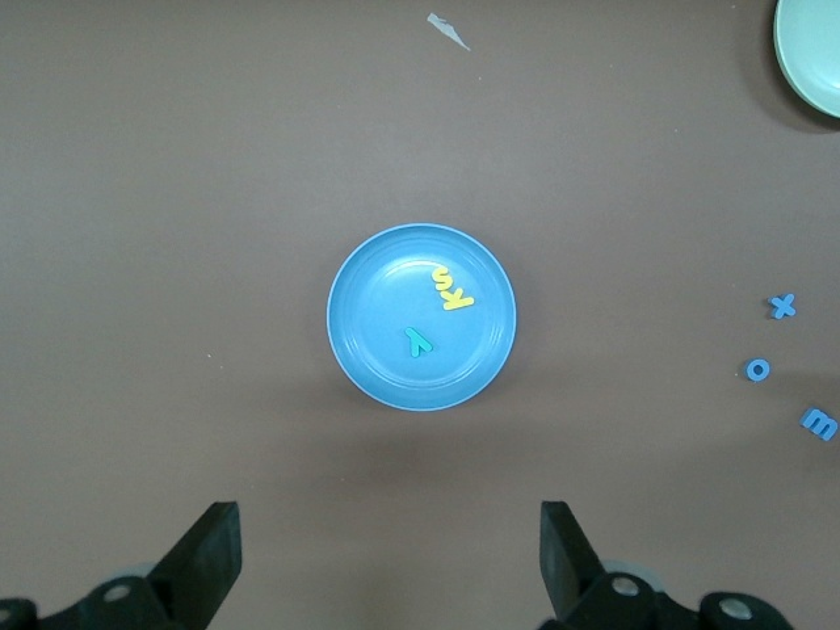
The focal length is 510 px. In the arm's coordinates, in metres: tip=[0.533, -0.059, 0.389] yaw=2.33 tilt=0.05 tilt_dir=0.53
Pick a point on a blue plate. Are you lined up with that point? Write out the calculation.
Blue plate: pixel (381, 330)
Where the gripper would land: (419, 328)
Offset right in the image ≈ -0.040 m
Offset up in the image ≈ 0.000 m
Image right, in the arm's axes = (cos(yaw), sin(yaw)) = (cos(2.33), sin(2.33)) = (-0.688, 0.725)
Image up, in the arm's axes = (-sin(yaw), cos(yaw)) = (-0.725, -0.688)
Move = offset right * image right + offset up * image up = -0.040 * (-0.688, 0.725) + 0.000 * (-0.725, -0.688) = (0.028, -0.029) m
Target = tip + move = (0.533, -0.059) + (0.028, -0.029) = (0.561, -0.088) m
Distance to move = sqrt(0.028^2 + (-0.029)^2) = 0.040 m
Lined up (within 0.02 m)? 0.040 >= 0.02, so no
